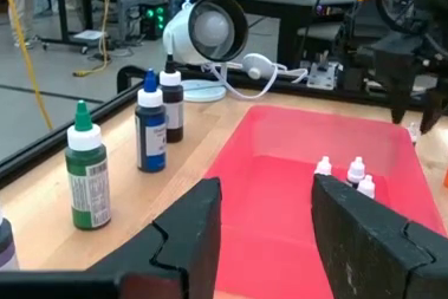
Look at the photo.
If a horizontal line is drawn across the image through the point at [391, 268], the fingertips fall above it.
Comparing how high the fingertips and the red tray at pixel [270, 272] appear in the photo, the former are higher.
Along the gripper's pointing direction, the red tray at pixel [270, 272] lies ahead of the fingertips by 11.2 cm.
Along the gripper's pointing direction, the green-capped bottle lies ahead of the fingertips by 19.4 cm.
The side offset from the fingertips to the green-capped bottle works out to 12.9 cm left.
